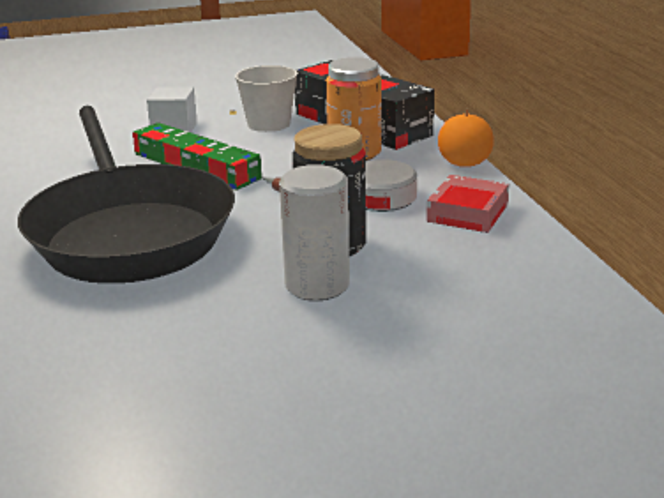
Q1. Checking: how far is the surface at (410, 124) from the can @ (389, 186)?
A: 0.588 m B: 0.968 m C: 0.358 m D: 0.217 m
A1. D

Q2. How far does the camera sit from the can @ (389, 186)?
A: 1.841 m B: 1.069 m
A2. B

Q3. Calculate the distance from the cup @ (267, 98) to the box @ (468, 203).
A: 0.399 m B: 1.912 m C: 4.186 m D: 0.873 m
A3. A

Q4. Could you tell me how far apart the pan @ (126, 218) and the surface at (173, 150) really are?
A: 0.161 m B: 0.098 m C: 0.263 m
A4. A

